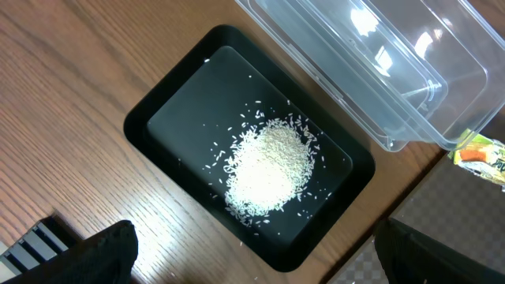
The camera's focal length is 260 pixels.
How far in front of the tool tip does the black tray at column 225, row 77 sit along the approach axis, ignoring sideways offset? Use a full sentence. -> The axial distance from the jaws to the black tray is 28.1 centimetres.
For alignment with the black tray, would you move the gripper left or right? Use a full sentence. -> To grasp the black tray, the jaws have to slide left.
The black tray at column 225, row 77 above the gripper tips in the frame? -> Yes.
